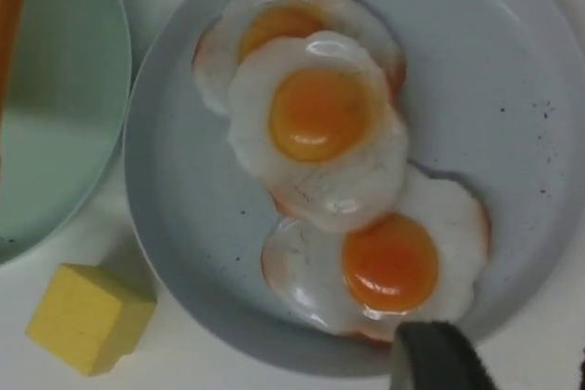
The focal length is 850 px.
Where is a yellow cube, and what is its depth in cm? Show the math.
Position in the image: (92, 314)
Edges: (44, 294), (135, 346)
Span in the image = sqrt((135 - 44)**2 + (346 - 294)**2) = 105 px
Physical span ~ 4.7 cm
Distance = focal length * physical span / span in the image = 850 * 4.7 / 105 = 38.0 cm
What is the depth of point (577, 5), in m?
0.33
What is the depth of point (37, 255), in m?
0.40
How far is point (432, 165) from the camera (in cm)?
33.9
